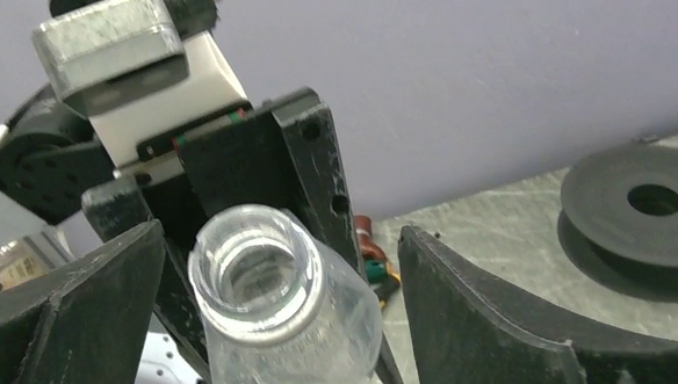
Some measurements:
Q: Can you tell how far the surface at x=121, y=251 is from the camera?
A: 11.4 cm.
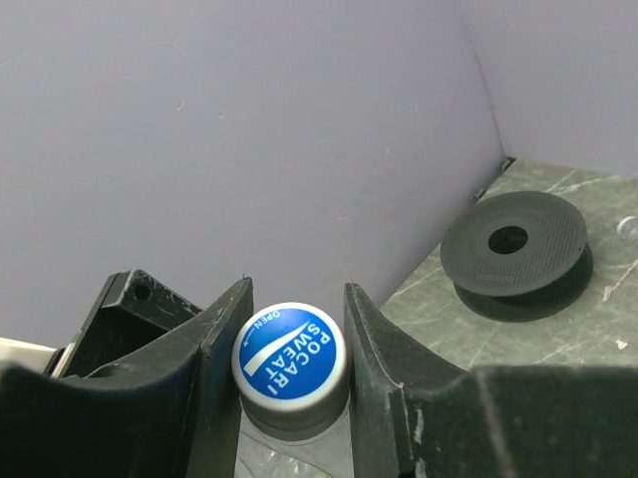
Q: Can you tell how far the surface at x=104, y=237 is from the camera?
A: 51.6 cm.
